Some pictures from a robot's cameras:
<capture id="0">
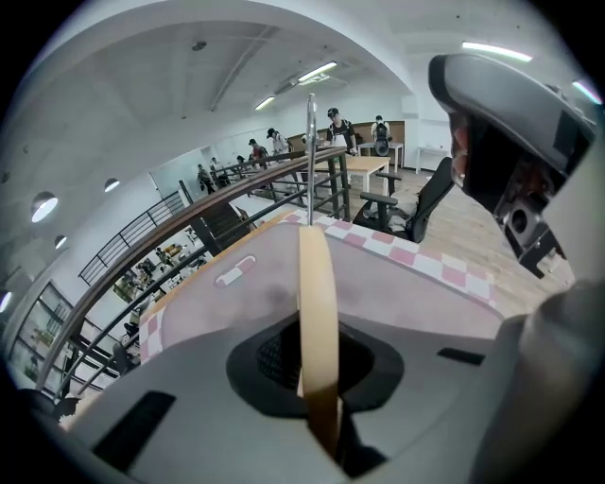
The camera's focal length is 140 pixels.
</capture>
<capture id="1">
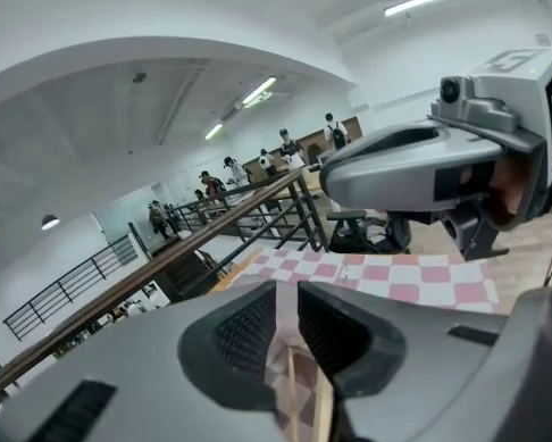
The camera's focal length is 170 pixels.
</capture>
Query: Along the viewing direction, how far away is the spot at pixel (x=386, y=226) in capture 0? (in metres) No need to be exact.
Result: Along the camera's viewing axis, the spot at pixel (x=386, y=226) in capture 0 is 1.01 m out.
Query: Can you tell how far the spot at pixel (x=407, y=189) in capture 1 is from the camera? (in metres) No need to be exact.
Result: Along the camera's viewing axis, the spot at pixel (x=407, y=189) in capture 1 is 0.08 m out.
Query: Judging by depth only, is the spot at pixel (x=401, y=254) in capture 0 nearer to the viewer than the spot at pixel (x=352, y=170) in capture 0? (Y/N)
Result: Y
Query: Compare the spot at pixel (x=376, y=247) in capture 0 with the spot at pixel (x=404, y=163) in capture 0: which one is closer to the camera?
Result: From the camera's viewpoint, the closer of the spot at pixel (x=376, y=247) in capture 0 and the spot at pixel (x=404, y=163) in capture 0 is the spot at pixel (x=376, y=247) in capture 0.
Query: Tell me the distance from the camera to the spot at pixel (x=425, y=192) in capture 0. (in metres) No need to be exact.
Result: The depth of the spot at pixel (x=425, y=192) in capture 0 is 0.89 m.
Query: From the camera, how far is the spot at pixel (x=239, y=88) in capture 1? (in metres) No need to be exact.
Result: The camera is separated from the spot at pixel (x=239, y=88) in capture 1 by 3.77 m.
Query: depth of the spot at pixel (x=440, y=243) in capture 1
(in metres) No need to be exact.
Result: From where the picture was taken, the spot at pixel (x=440, y=243) in capture 1 is about 1.29 m away.
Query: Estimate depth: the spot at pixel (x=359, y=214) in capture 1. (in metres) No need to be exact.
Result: Along the camera's viewing axis, the spot at pixel (x=359, y=214) in capture 1 is 0.98 m out.
